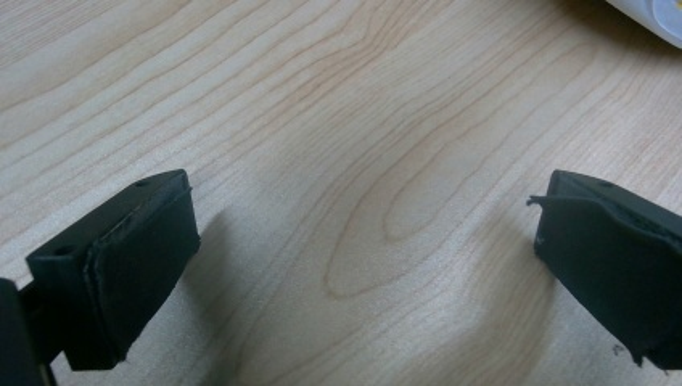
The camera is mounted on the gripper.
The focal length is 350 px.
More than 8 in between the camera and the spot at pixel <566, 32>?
No.

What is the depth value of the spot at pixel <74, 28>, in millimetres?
123 mm.

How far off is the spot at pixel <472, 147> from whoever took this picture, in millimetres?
107 mm.

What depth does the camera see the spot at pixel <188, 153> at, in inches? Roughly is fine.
4 in.

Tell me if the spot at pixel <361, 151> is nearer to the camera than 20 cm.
Yes.

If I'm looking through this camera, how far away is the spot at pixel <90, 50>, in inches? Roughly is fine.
5 in.

